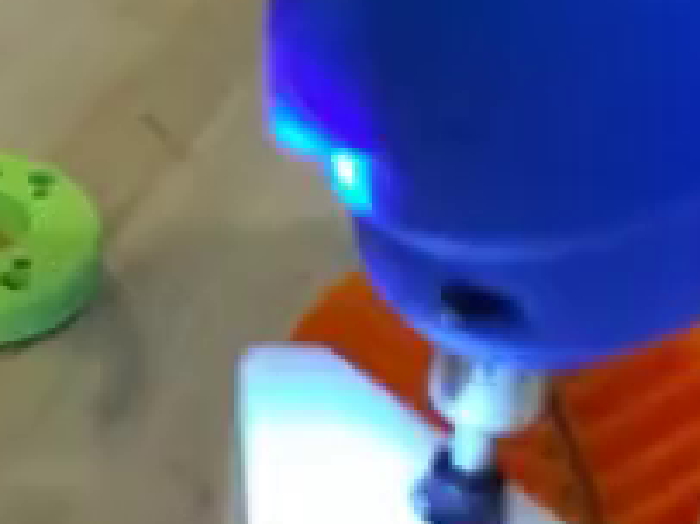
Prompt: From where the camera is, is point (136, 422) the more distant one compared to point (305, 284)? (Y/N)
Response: N

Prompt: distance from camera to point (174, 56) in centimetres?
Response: It's 57.2 cm away.

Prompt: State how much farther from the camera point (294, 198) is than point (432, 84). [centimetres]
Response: About 41.0 cm.

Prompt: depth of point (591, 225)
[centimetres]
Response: Its depth is about 9.9 cm.

